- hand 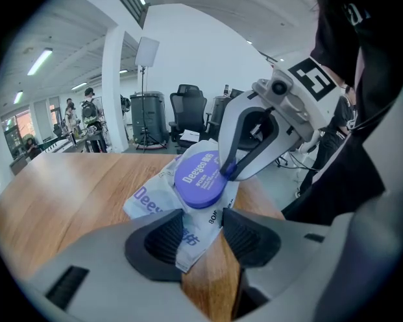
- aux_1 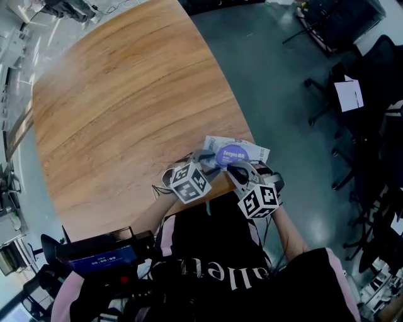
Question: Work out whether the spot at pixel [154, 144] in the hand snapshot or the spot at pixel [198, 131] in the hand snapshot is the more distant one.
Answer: The spot at pixel [154, 144] in the hand snapshot.

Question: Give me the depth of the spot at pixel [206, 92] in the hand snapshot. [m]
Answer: Maybe 1.9 meters.

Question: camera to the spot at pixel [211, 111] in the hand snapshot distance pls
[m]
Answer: About 2.1 meters from the camera.

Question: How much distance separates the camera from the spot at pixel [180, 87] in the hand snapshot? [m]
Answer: It's about 1.2 meters away.

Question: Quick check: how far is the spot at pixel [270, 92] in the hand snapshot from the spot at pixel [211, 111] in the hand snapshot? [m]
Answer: That's roughly 2.3 meters.

